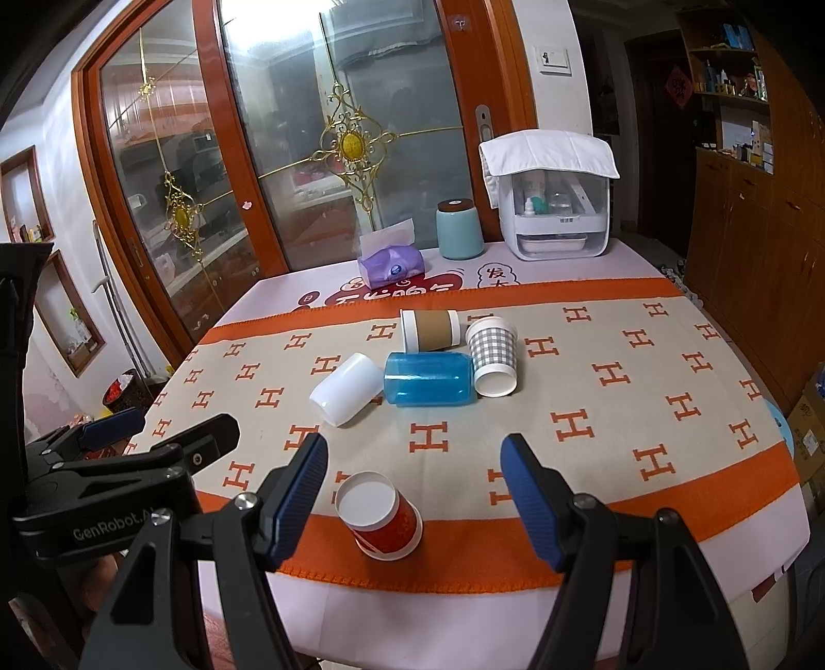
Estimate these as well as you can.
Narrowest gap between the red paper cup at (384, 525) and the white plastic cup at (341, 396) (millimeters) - 124 millimetres
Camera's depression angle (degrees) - 35 deg
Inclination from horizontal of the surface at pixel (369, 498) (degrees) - 4 deg
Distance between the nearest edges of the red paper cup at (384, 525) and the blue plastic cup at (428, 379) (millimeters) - 136 millimetres
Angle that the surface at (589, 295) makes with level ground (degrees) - 0 deg
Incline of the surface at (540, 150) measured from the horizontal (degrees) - 49 deg
